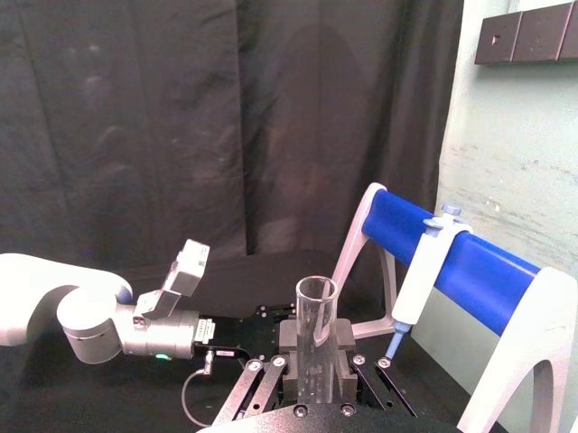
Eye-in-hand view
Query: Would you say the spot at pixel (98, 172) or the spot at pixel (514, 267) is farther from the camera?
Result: The spot at pixel (98, 172)
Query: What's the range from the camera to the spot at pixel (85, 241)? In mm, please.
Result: 771 mm
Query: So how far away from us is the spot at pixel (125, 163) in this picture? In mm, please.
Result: 731 mm
